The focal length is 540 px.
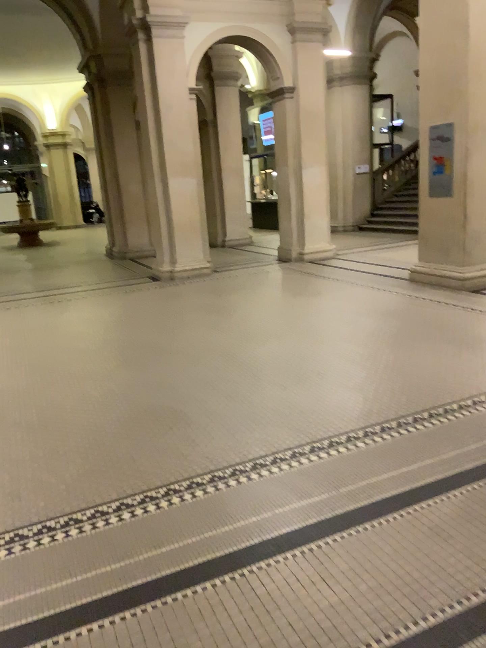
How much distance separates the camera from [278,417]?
3588 millimetres

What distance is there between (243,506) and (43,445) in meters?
1.51

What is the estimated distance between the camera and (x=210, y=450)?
3.21 metres

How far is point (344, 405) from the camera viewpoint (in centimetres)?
369

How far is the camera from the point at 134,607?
2.03 meters

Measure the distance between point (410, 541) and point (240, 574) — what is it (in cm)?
73

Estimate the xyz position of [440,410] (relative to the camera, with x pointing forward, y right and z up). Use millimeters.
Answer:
(3488, 1290, -605)

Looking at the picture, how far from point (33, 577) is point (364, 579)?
1348mm

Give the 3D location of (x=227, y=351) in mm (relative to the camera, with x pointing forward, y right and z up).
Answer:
(4992, -131, -325)

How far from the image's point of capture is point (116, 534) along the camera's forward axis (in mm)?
2469

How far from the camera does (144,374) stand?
4566 mm

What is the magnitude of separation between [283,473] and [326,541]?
604 mm

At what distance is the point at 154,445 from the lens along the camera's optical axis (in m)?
3.31

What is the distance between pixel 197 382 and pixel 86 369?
1.15 m

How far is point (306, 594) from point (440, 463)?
3.90 ft

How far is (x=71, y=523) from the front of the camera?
2566 millimetres

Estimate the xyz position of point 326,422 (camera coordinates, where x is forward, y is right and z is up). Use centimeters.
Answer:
(346, 55, -68)

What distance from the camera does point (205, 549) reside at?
91.6 inches
